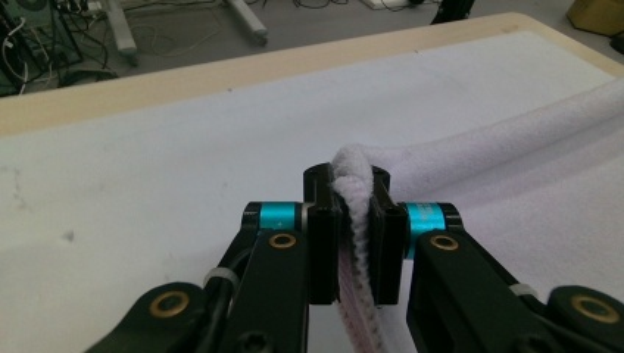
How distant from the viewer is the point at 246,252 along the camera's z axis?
0.07m

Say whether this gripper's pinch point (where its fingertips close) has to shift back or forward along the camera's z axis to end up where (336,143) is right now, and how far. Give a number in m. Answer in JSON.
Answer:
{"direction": "forward", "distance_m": 0.118}

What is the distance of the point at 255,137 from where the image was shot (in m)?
0.23

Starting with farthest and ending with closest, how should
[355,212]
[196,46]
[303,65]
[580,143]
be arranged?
[196,46]
[303,65]
[580,143]
[355,212]

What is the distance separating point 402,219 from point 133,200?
164 millimetres

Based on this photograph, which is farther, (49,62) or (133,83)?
(49,62)

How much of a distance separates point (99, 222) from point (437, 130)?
23.9 centimetres

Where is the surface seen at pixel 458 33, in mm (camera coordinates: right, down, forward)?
(190, -187, 413)

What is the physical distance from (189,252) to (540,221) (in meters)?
0.21

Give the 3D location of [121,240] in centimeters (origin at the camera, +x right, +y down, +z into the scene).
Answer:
(-10.0, 3.4, 16.7)

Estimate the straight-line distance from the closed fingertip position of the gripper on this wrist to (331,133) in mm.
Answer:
131

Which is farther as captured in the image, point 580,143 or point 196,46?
point 196,46

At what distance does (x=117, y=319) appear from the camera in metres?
0.14

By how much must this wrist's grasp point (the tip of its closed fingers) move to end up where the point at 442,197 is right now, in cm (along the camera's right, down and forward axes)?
(6.6, 0.5, 7.2)

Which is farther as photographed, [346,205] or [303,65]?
[303,65]

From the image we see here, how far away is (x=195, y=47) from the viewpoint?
1.45 metres

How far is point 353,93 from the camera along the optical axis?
27.4cm

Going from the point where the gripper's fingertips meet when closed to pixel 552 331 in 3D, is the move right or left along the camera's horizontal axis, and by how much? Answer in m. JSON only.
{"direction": "right", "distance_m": 0.029}

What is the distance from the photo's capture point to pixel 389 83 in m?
0.29

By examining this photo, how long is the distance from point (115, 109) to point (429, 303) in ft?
0.82

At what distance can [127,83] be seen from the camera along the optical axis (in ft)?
0.87

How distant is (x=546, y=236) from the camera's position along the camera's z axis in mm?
198

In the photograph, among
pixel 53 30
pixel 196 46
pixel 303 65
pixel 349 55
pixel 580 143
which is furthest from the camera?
pixel 196 46

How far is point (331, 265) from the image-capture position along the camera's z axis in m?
0.08

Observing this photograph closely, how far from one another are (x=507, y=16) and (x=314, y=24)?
4.603 ft

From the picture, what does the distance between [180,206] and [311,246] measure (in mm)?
129

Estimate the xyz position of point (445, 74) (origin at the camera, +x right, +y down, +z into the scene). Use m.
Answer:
(0.130, -0.100, 0.311)
